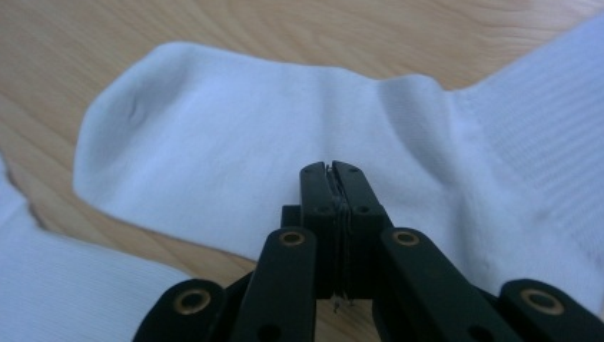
Find the distance between the point at (537, 274) and the point at (135, 243). (in millimeters)
142mm

Find the distance between the point at (432, 235) and the point at (534, 20). (in millimeters)
101mm

Find the distance between the point at (304, 32) and the point at (182, 22). (in millimeters)
66mm

Which would the camera see as farther away: the point at (534, 20) or the point at (432, 235)?
the point at (534, 20)

what is distance of the point at (304, 32) to the camera
(in millimeters)
145mm

Distance of the point at (344, 208) from the lens? (in millimeters)
80mm

